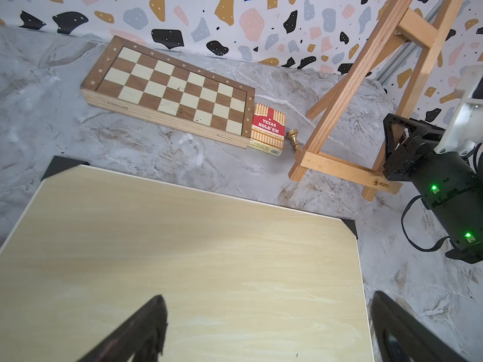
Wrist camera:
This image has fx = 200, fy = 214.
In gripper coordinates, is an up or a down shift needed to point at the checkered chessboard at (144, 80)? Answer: up
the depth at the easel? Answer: 23.8 centimeters
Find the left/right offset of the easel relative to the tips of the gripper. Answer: right by 15.1 centimeters
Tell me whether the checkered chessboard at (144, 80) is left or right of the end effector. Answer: left
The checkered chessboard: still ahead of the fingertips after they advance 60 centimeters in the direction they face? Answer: no
